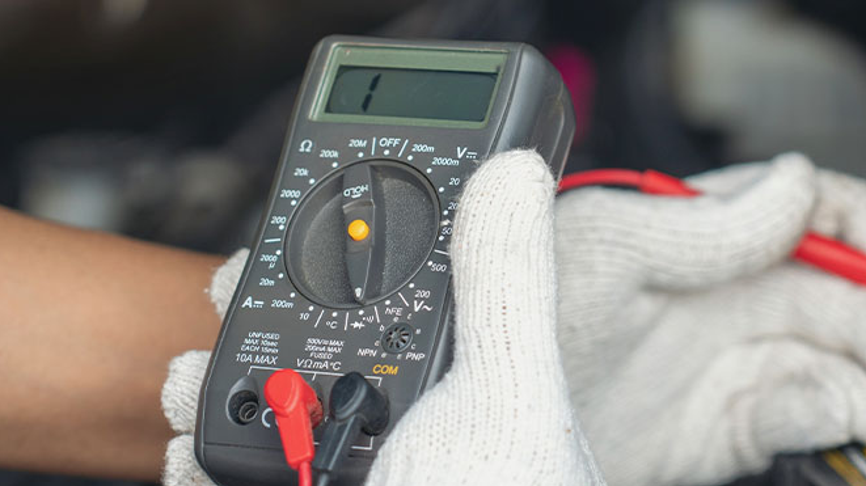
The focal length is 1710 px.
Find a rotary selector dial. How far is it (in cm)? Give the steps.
Location: (362, 233)
Endpoints: (298, 288), (427, 180)
Size in the image = sqrt((427 - 298)^2 + (288 - 180)^2) = 168 px
True size: about 4.9 cm
Distance = focal length * true size / size in the image = 1710 * 4.9 / 168 = 49.9 cm
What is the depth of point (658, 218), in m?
0.564
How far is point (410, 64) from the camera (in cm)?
51.9
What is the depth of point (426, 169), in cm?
49.6
